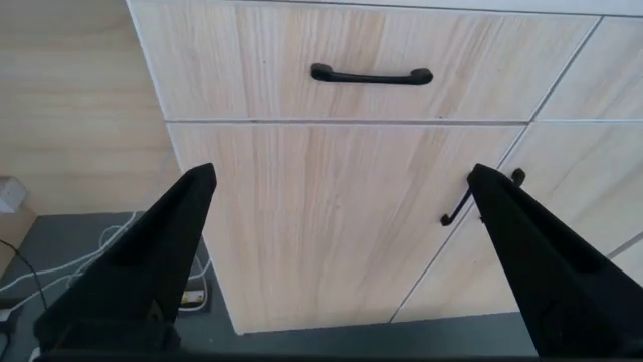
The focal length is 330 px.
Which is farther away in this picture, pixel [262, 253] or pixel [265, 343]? Pixel [265, 343]
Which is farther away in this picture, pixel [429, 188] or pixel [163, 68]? Pixel [429, 188]
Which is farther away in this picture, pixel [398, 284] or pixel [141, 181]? Pixel [141, 181]
